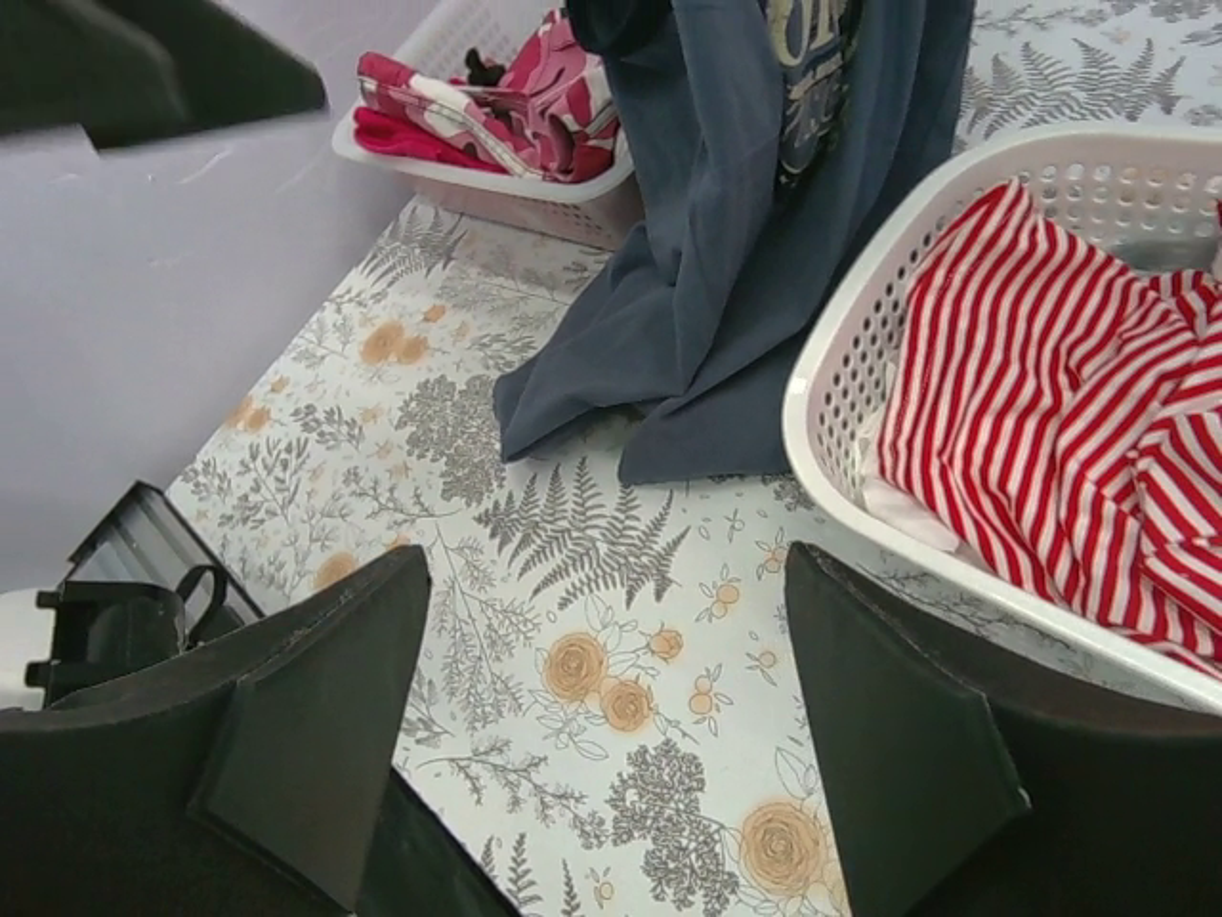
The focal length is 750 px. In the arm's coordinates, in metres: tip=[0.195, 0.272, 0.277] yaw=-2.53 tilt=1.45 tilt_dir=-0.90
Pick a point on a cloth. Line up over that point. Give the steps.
Cloth: at (690, 329)
Spot straight below the gripper: (842, 777)
Gap right in the image: about -0.031 m
Gap up in the image: about 0.211 m
Image right, in the arm's axes = (cos(yaw), sin(yaw)) = (cos(-2.53), sin(-2.53)) = (-0.819, -0.574)
Image up, in the arm's axes = (-sin(yaw), cos(yaw)) = (0.574, -0.819)
Move = gap right * image right + gap up * image up = -0.031 * (-0.819, -0.574) + 0.211 * (0.574, -0.819) = (0.147, -0.155) m
Target = tip + move = (0.195, 0.272) + (0.147, -0.155) = (0.342, 0.117) m
Length of the move = sqrt(0.147^2 + (-0.155)^2) = 0.214 m
Lined up before moving (within 0.02 m)? 0.214 >= 0.02, so no
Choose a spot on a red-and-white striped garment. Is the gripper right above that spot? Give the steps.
Red-and-white striped garment: at (1054, 421)
Spot straight below the gripper: (842, 777)
Gap right in the image: about 0.125 m
Gap up in the image: about 0.137 m
Image right, in the arm's axes = (cos(yaw), sin(yaw)) = (cos(-2.53), sin(-2.53)) = (-0.819, -0.574)
Image up, in the arm's axes = (-sin(yaw), cos(yaw)) = (0.574, -0.819)
Move = gap right * image right + gap up * image up = 0.125 * (-0.819, -0.574) + 0.137 * (0.574, -0.819) = (-0.024, -0.184) m
Target = tip + move = (0.195, 0.272) + (-0.024, -0.184) = (0.171, 0.088) m
Length of the move = sqrt((-0.024)^2 + (-0.184)^2) = 0.186 m
Lined up (within 0.02 m)? 0.186 >= 0.02, so no
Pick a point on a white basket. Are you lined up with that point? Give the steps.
White basket: at (1117, 186)
Spot straight below the gripper: (842, 777)
Gap right in the image: about 0.184 m
Gap up in the image: about 0.246 m
Image right, in the arm's axes = (cos(yaw), sin(yaw)) = (cos(-2.53), sin(-2.53)) = (-0.819, -0.574)
Image up, in the arm's axes = (-sin(yaw), cos(yaw)) = (0.574, -0.819)
Move = gap right * image right + gap up * image up = 0.184 * (-0.819, -0.574) + 0.246 * (0.574, -0.819) = (-0.009, -0.307) m
Target = tip + move = (0.195, 0.272) + (-0.009, -0.307) = (0.186, -0.035) m
Length of the move = sqrt((-0.009)^2 + (-0.307)^2) = 0.307 m
Lined up (within 0.02 m)? 0.307 >= 0.02, so no
